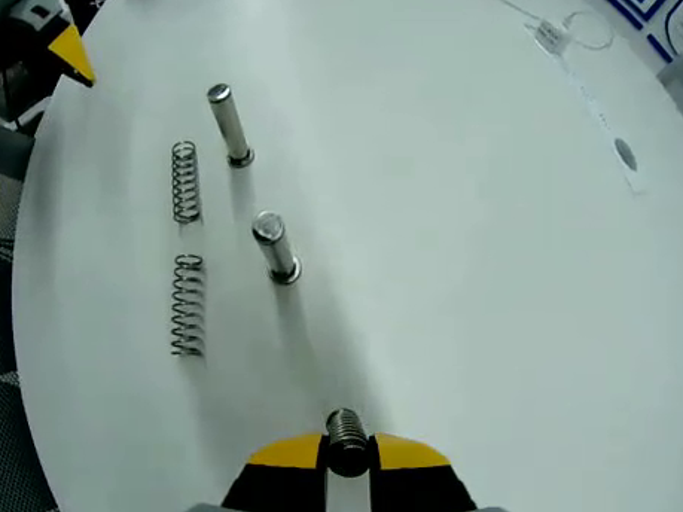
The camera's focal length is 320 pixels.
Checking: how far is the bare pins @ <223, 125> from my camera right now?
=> About 142 millimetres from the camera.
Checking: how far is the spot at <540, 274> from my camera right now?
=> About 171 millimetres from the camera.
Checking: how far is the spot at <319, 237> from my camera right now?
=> About 167 millimetres from the camera.
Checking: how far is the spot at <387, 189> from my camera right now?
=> About 179 millimetres from the camera.
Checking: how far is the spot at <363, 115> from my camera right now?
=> About 195 millimetres from the camera.
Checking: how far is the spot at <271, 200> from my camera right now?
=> About 172 millimetres from the camera.
